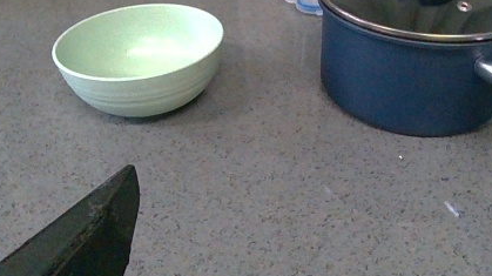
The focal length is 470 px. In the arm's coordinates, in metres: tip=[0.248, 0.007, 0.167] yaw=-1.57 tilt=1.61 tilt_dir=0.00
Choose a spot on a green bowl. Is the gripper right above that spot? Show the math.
Green bowl: pixel (139, 60)
Spot straight below the gripper: below the image
Gap right in the image ~ -0.146 m
Gap up in the image ~ 0.312 m
Image right, in the arm's axes = (cos(yaw), sin(yaw)) = (cos(-1.57), sin(-1.57)) = (0.001, -1.000)
Image up, in the arm's axes = (-sin(yaw), cos(yaw)) = (1.000, 0.001)
Move = gap right * image right + gap up * image up = -0.146 * (0.001, -1.000) + 0.312 * (1.000, 0.001) = (0.312, 0.146) m
New position = tip + move = (0.248, 0.007) + (0.312, 0.146) = (0.560, 0.153) m
Length of the move = sqrt(0.312**2 + 0.146**2) = 0.344 m
Lined up (within 0.02 m)? 0.344 >= 0.02, so no
